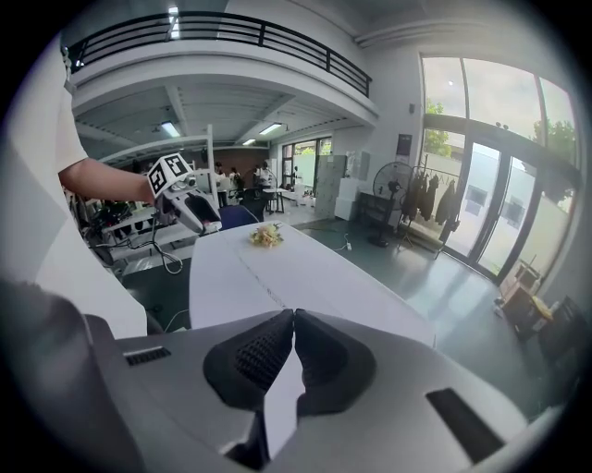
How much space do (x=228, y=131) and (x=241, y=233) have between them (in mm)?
5286

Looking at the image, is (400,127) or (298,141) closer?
(400,127)

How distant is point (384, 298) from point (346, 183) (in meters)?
3.408

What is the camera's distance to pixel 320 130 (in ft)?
12.308

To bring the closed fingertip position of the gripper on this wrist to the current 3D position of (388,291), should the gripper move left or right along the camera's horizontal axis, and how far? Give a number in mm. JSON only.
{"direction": "right", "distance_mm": 395}

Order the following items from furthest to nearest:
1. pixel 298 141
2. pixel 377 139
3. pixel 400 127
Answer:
pixel 298 141 → pixel 377 139 → pixel 400 127

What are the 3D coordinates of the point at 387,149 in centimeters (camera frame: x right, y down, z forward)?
(214.3, -213.1, 254.2)

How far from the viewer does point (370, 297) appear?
0.482 metres

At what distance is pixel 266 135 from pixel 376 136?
4.158 metres

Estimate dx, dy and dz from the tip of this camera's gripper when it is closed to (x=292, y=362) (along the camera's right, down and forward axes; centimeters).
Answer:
(0.1, 26.4, 18.6)

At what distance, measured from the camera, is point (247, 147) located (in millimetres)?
5089

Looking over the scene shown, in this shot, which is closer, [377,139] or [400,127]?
[400,127]

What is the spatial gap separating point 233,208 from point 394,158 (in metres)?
3.472

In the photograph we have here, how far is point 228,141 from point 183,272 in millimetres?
6096

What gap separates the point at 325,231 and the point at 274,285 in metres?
2.521

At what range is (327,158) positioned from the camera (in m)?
3.514

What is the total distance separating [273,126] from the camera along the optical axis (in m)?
3.095

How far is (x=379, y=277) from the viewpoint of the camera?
5.488 ft

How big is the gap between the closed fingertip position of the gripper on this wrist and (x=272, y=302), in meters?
0.398

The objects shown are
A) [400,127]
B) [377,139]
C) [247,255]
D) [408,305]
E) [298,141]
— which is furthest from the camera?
[298,141]

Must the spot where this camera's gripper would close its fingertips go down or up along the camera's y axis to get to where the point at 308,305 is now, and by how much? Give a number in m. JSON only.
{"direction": "down", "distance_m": 0.172}

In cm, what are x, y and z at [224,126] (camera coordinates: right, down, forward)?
(-222.6, -361.8, 336.7)

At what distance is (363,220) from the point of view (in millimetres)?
3348

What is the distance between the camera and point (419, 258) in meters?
2.071

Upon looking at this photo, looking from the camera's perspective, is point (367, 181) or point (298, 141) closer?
point (367, 181)

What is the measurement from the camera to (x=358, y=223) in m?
3.426

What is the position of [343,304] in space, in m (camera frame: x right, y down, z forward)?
(0.175, 0.230, 0.459)
